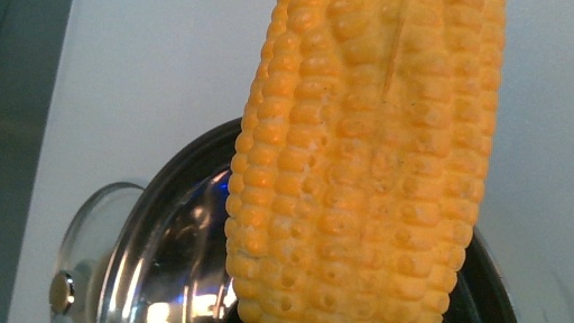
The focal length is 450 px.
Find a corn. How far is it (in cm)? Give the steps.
Pixel: (369, 180)
Opposite edges: (232, 161), (483, 190)
Size in the image = √((483 − 232)² + (190 − 161)²) = 253 px
Actual size ≈ 4.2 cm
Distance from the camera = focal length × actual size ÷ size in the image = 450 × 4.2 ÷ 253 = 7.5 cm
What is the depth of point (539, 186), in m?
0.270
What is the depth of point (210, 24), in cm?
47.0
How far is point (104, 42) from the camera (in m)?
0.590
